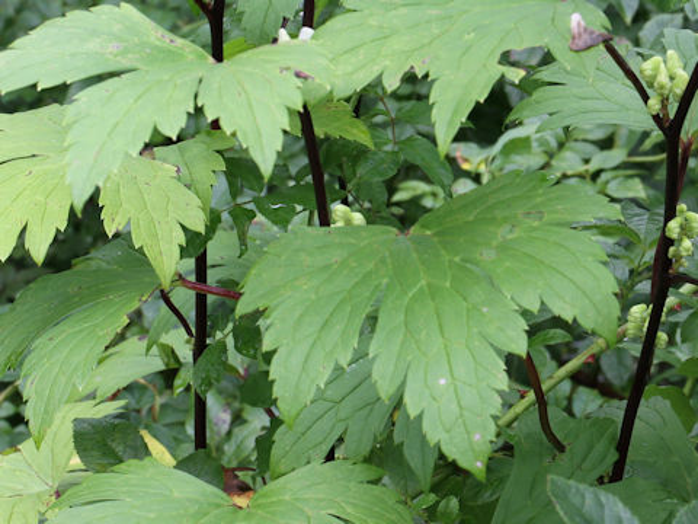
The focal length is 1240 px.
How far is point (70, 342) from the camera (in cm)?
45.2
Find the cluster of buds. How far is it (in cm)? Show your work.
Location: (663, 80)
Endpoints: (656, 114), (669, 50)
Size in the image = √((669 − 656)² + (114 − 50)²) = 65 px
Physical size ≈ 2.2 cm
Distance = focal length × physical size / size in the image = 1240 × 2.2 / 65 = 42.0 cm
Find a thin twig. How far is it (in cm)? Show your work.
Location: (541, 405)
Endpoints: (527, 351), (557, 450)
Size in the image = √((557 − 527)² + (450 − 351)²) = 103 px
Physical size ≈ 3.7 cm
Distance = focal length × physical size / size in the image = 1240 × 3.7 / 103 = 44.5 cm
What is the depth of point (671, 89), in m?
0.410
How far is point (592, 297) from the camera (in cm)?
39.2
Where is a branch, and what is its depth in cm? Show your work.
Location: (557, 379)
Endpoints: (498, 425), (626, 326)
Size in the image = √((626 − 498)² + (425 − 326)²) = 162 px
Physical size ≈ 6.9 cm
Distance = focal length × physical size / size in the image = 1240 × 6.9 / 162 = 52.8 cm
